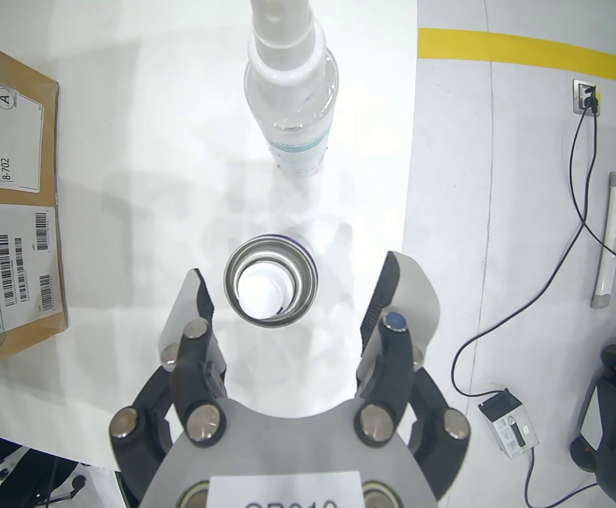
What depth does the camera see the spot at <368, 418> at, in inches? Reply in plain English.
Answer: From the viewpoint of this photo, the spot at <368, 418> is 2.3 inches away.
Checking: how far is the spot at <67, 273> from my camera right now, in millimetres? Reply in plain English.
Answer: Looking through the camera, the spot at <67, 273> is about 210 millimetres away.
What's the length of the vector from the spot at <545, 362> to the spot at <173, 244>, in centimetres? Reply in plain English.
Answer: In the real scene, the spot at <545, 362> and the spot at <173, 244> are separated by 122.3 centimetres, point to point.
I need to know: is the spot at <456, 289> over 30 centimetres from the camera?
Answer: Yes.
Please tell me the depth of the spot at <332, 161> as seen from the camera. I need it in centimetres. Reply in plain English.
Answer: Measured from the camera, the spot at <332, 161> is 18.6 centimetres away.
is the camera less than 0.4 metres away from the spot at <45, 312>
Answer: Yes.
